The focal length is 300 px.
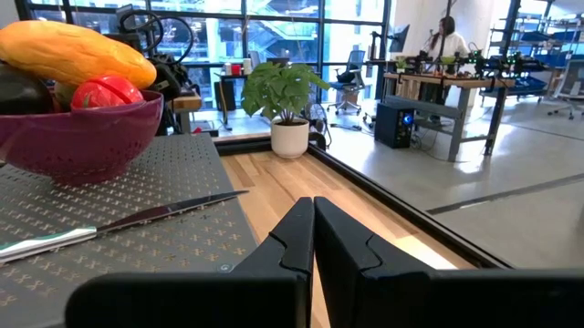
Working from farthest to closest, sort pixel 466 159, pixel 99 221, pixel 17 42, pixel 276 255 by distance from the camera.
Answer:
pixel 466 159 > pixel 17 42 > pixel 99 221 > pixel 276 255

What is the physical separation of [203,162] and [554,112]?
671.4 cm

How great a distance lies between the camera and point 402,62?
3.660 m

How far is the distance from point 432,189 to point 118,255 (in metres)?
2.684

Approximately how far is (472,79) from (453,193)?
129.0 centimetres

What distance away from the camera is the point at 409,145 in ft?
11.647

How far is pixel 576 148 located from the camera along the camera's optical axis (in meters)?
3.479

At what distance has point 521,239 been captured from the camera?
1.867 metres

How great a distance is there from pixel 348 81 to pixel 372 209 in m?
4.675

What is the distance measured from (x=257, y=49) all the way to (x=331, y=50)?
3.727 feet

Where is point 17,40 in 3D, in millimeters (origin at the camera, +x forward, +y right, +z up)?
(228, -211, 94)

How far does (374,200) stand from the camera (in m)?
0.530

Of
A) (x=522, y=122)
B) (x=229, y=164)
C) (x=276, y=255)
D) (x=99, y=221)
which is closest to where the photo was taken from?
(x=276, y=255)

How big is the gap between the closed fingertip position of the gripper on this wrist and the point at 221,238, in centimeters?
10.3

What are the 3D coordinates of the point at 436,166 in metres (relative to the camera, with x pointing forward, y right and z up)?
(3.013, 1.487, -0.043)

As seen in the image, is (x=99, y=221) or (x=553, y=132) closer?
(x=99, y=221)

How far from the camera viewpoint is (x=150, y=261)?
0.555 ft

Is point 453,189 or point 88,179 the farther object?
point 453,189

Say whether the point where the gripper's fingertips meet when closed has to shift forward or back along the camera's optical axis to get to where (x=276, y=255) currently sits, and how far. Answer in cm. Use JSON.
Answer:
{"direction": "back", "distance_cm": 4.5}

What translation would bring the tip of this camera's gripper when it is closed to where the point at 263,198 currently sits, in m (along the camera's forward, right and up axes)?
(0.434, -0.060, -0.047)

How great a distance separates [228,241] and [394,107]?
353.2 cm

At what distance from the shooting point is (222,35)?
12.782 feet

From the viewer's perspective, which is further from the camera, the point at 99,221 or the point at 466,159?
the point at 466,159

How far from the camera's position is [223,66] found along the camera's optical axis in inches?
160.60

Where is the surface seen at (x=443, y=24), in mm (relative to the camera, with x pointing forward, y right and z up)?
(3446, 1796, 1613)

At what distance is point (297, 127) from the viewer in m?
0.701

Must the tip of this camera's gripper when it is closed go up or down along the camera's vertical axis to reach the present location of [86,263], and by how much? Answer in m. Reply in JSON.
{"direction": "down", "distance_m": 0.039}
